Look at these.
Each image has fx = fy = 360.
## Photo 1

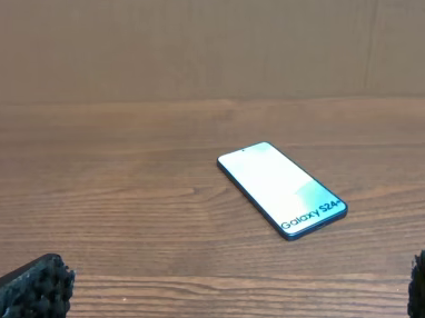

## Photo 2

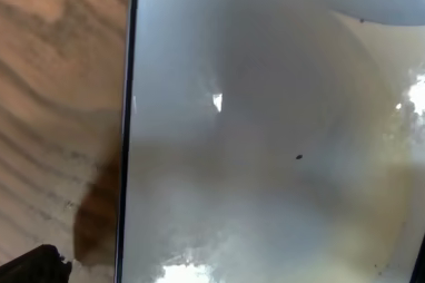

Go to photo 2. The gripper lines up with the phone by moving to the right.
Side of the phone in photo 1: right.
